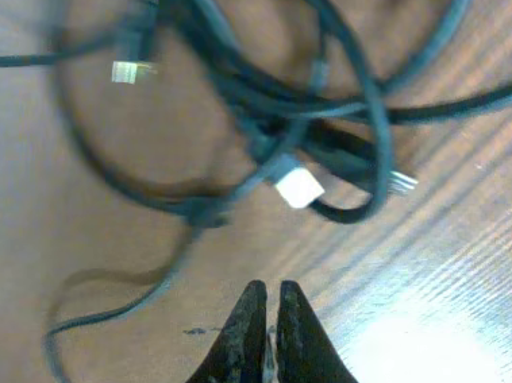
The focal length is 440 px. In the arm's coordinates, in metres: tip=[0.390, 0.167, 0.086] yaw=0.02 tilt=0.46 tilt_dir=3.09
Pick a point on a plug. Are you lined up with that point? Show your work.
Plug: at (337, 149)
Where the gripper would land: (373, 160)
Error right in the picture ≈ -0.016 m
Error up in the picture ≈ 0.000 m
Picture right, in the arm's axes = (cos(yaw), sin(yaw)) = (cos(0.02), sin(0.02)) = (1.000, 0.020)
Picture up, in the arm's axes = (-sin(yaw), cos(yaw)) = (-0.020, 1.000)
Move = error right × picture right + error up × picture up = -0.016 × (1.000, 0.020) + 0.000 × (-0.020, 1.000) = (-0.016, 0.000) m
New position = tip + move = (0.390, 0.167) + (-0.016, 0.000) = (0.374, 0.167) m
Distance to move = √((-0.016)² + 0.000²) = 0.016 m
Lined up (within 0.02 m)? 0.016 < 0.02, so yes
